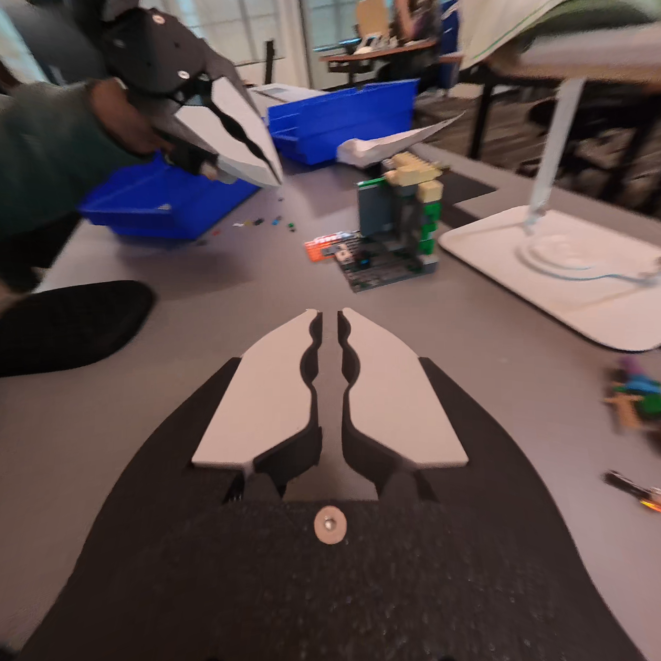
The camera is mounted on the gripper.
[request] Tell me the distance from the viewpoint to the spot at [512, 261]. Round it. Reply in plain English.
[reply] I'd say 12 inches.
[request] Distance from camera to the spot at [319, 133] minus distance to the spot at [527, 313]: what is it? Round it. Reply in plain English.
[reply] 12 inches more distance.
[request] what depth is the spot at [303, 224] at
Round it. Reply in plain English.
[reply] Its depth is about 17 inches.
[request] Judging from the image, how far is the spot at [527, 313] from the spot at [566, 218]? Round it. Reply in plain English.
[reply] It's about 8 inches.
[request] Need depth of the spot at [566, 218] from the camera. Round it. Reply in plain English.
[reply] 14 inches, roughly.
